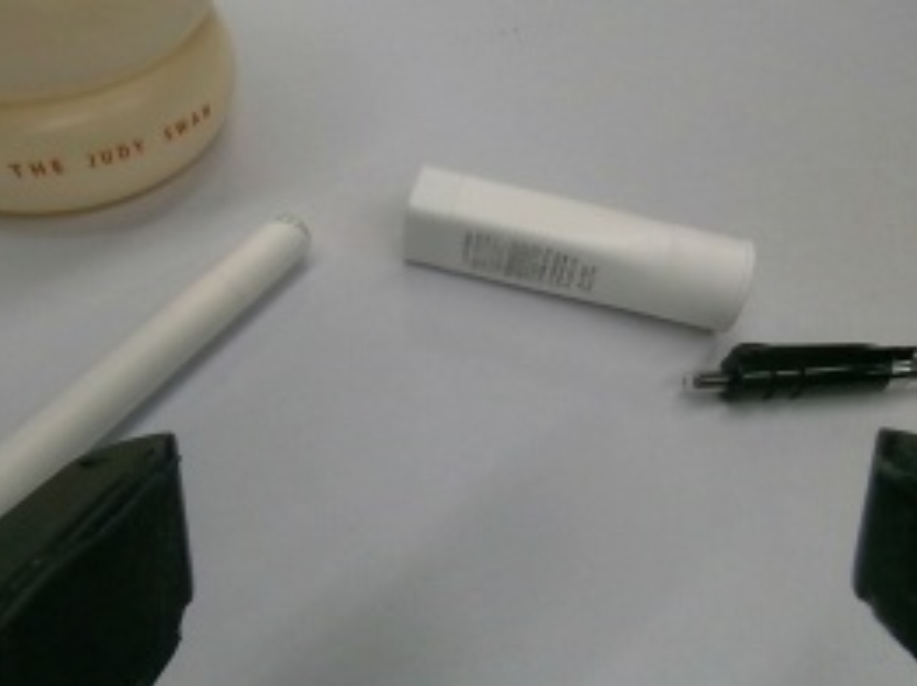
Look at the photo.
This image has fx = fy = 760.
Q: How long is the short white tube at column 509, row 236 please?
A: It's about 8.8 cm long.
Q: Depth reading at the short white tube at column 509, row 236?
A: 19.2 cm, roughly.
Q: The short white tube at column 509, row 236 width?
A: About 2.3 cm.
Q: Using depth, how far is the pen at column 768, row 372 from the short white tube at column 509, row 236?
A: Close to 7.3 cm.
